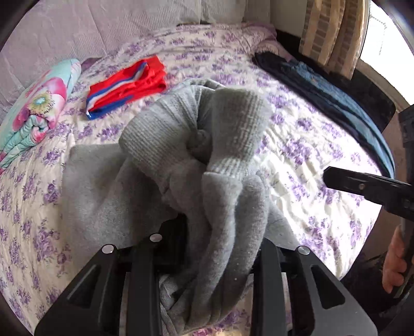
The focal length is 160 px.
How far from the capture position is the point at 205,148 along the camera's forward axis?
87mm

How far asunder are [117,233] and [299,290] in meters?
0.108

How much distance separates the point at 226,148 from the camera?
0.069 m

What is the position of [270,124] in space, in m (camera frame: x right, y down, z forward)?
(0.133, -0.094, 0.298)

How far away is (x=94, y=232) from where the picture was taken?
0.089 meters

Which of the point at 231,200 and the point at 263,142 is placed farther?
the point at 263,142

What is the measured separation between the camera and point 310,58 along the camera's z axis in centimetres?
47.2

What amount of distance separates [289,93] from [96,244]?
0.518 m

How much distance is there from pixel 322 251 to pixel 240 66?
0.581 metres

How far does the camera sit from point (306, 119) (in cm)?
31.3

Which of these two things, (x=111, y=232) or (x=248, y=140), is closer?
(x=248, y=140)

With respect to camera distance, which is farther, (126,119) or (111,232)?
(126,119)

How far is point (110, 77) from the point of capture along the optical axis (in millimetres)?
346

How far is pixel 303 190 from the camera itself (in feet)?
0.683

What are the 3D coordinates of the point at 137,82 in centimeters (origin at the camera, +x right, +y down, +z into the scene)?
(-16.5, -21.1, 32.0)

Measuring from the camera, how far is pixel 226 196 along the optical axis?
0.204 ft

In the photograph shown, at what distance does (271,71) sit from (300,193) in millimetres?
462
